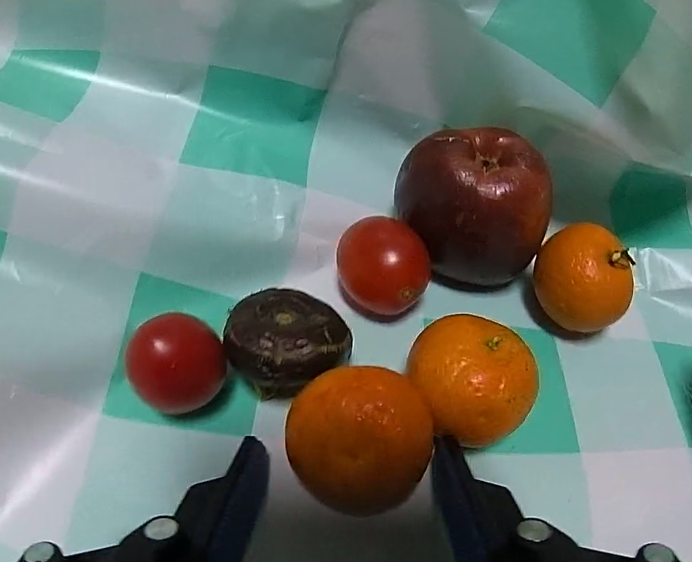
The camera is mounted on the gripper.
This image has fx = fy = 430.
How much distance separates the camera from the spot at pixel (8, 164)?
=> About 12.1 cm
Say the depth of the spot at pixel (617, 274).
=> About 14.0 cm
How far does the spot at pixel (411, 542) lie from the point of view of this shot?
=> About 10.4 cm
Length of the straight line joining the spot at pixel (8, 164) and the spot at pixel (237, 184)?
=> About 9.6 cm
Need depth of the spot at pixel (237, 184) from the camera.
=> About 17.1 cm
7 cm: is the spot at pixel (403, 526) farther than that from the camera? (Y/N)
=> Y
